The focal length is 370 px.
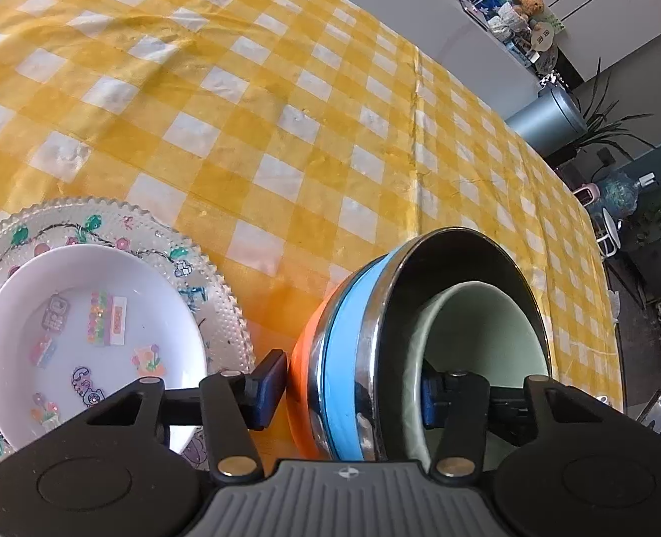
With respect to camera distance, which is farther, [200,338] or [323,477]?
[200,338]

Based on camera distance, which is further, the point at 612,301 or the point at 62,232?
the point at 612,301

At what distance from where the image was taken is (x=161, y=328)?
14.2 centimetres

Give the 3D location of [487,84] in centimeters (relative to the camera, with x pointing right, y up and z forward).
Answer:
(67.2, 80.3, 137.4)

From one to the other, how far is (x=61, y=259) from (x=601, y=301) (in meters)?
0.686

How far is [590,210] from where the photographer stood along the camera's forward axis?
1814 mm

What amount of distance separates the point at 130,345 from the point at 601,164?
2.595m

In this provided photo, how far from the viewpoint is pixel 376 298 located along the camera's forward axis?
11.0cm

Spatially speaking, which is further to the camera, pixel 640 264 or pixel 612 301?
pixel 640 264

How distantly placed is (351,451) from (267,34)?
1.036ft

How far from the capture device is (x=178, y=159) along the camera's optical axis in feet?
0.632

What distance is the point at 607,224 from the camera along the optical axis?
1.675 m

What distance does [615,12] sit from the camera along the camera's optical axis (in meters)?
1.014

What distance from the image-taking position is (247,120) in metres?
0.229

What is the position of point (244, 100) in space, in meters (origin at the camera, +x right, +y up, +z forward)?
(-0.060, 0.115, 0.234)

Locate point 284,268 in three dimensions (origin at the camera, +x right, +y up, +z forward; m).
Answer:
(-0.026, 0.000, 0.206)

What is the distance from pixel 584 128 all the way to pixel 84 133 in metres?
1.673

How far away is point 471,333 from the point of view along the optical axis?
0.161 m

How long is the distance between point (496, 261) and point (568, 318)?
0.334m

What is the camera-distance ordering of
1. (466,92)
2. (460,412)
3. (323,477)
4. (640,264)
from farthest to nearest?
1. (640,264)
2. (466,92)
3. (460,412)
4. (323,477)

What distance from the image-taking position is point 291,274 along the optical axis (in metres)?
0.207

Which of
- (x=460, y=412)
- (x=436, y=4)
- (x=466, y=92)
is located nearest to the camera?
(x=460, y=412)

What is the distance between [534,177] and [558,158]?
1.492 m
